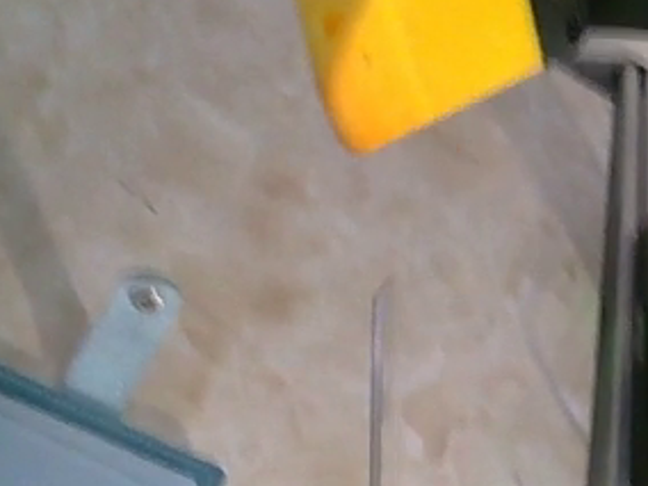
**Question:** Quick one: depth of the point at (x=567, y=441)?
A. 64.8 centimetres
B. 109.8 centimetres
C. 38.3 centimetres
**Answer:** C

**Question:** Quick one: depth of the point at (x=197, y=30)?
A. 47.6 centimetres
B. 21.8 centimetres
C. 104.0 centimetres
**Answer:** A

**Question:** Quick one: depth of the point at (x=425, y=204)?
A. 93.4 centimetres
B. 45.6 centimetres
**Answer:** B

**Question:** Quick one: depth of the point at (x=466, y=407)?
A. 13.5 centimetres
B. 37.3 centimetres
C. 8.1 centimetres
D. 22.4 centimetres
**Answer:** B

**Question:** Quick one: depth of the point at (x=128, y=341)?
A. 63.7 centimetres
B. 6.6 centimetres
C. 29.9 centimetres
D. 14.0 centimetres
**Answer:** C

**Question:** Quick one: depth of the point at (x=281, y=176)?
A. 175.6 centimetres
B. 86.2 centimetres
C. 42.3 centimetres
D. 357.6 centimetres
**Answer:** C

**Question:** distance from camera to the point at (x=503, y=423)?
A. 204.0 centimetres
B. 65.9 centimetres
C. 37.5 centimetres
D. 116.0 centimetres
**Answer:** C

